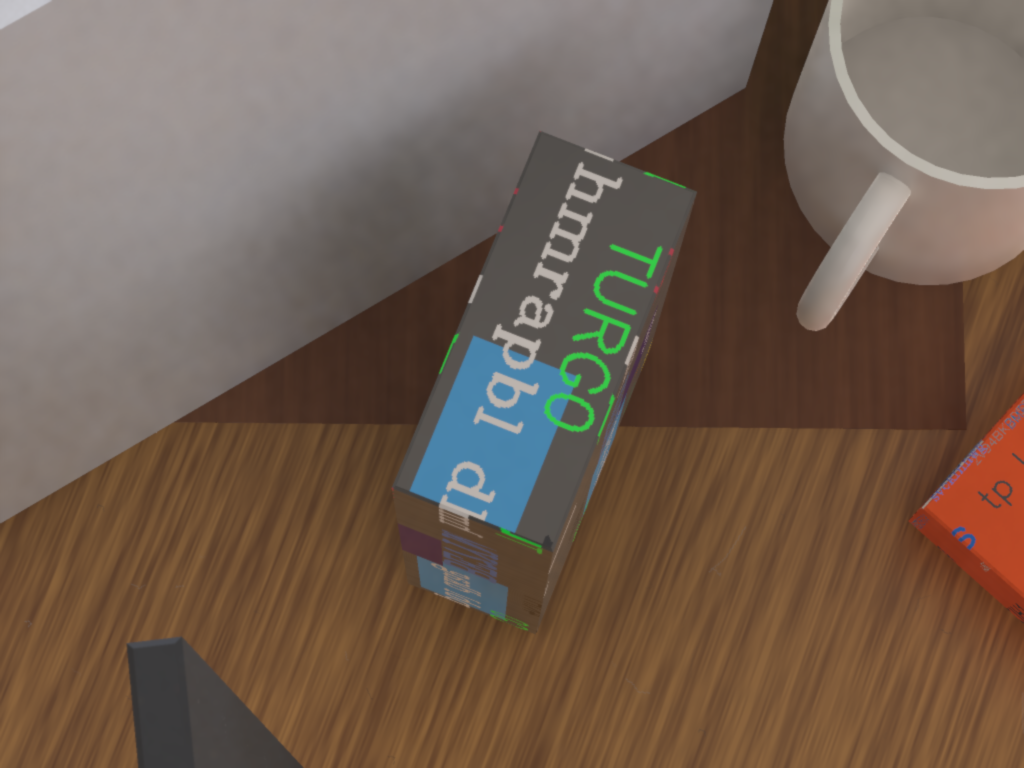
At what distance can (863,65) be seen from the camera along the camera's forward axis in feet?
2.708

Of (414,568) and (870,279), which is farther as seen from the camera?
(870,279)

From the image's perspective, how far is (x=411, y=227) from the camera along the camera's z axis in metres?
0.755

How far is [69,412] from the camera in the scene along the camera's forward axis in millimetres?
730

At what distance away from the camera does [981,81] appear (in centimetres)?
82.5

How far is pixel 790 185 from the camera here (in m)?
0.822

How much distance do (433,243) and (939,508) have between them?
0.521ft

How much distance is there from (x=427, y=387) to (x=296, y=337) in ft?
0.136

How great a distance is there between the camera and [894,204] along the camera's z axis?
0.727m

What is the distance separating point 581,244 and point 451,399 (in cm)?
4.7

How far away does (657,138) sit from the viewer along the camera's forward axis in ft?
2.702

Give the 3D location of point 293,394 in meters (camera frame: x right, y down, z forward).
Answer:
(-0.063, 0.003, 0.808)

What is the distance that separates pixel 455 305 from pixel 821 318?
118 millimetres

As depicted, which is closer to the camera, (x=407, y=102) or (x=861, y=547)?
(x=407, y=102)

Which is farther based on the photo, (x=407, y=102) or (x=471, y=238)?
(x=471, y=238)

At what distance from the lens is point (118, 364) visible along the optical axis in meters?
0.713

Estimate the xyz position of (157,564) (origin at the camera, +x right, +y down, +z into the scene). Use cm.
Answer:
(-10.1, 5.1, 79.8)

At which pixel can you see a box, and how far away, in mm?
(537,380), 636 mm
